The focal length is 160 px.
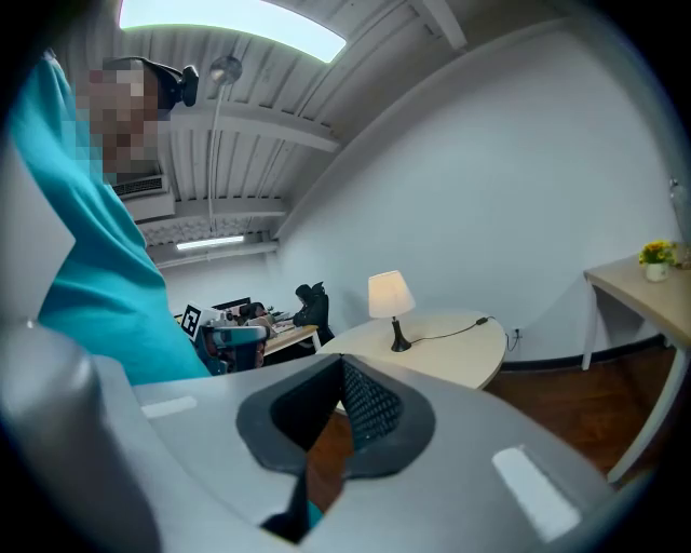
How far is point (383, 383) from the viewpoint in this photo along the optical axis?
6.7 centimetres

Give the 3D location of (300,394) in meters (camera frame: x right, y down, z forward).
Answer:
(-0.021, 0.059, 0.065)

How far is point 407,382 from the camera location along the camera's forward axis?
2.62 inches

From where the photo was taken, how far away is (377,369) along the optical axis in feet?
0.267

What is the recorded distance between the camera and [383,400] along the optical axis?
64 millimetres

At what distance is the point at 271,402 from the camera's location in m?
0.051

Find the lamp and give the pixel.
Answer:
(390,294)

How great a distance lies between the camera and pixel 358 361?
94 millimetres

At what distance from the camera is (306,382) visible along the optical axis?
0.231ft

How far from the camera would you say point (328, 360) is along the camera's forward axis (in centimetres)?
9.6
